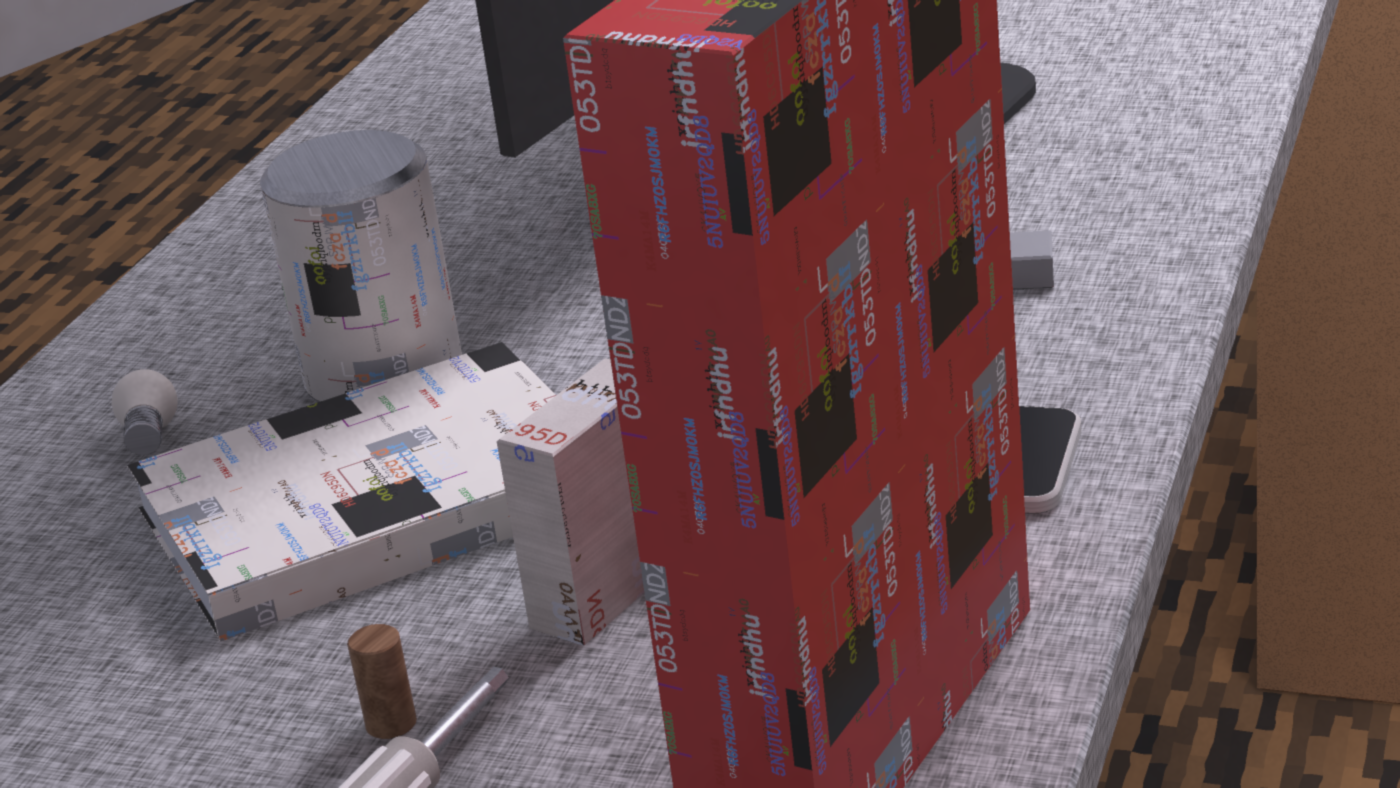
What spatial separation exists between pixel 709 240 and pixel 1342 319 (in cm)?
153.7

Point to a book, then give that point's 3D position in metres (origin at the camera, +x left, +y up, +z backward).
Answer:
(340, 490), at (0.148, -0.040, -1.017)

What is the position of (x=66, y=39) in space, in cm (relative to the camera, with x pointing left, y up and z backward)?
(109.0, 61.0, -425.4)

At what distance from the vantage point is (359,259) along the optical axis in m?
1.076

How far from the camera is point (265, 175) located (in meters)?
1.090

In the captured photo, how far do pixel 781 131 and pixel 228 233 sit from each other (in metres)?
0.674

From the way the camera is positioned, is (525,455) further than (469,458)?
No

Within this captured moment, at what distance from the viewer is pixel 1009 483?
2.910 feet

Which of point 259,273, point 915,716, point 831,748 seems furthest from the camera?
point 259,273

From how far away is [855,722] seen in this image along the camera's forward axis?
799 millimetres

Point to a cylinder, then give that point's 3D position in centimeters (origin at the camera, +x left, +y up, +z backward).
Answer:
(382, 681), at (11.4, -10.3, -88.9)

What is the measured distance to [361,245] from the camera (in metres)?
1.073

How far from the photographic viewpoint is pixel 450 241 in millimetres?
1267

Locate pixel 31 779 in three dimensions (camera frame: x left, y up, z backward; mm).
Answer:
(245, -141, -905)

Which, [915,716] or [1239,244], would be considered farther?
[1239,244]

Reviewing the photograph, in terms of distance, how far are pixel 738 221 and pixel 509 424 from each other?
38.1 centimetres

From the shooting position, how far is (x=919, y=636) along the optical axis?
83.5 cm

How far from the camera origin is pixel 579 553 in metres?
0.924

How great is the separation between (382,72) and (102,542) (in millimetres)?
511
